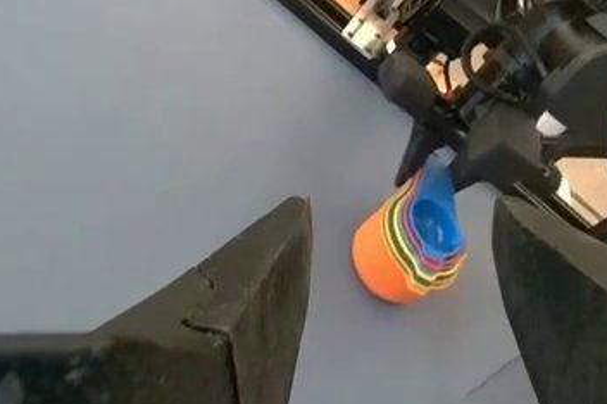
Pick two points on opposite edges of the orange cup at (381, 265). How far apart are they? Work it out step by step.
Physical size ≈ 7.3 cm
Opposite edges: (363, 222), (398, 303)
Size in the image = √((398 - 363)² + (303 - 222)²) = 88 px
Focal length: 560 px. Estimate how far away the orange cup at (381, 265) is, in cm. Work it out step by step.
Distance from the camera = focal length · physical size / size in the image = 560 · 7.3 / 88 = 46.5 cm
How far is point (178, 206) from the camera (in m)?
0.408
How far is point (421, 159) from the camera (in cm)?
49.4
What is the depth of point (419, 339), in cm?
47.6
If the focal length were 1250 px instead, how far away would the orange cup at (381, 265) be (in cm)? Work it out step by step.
Distance from the camera = focal length · physical size / size in the image = 1250 · 7.3 / 88 = 103.7 cm
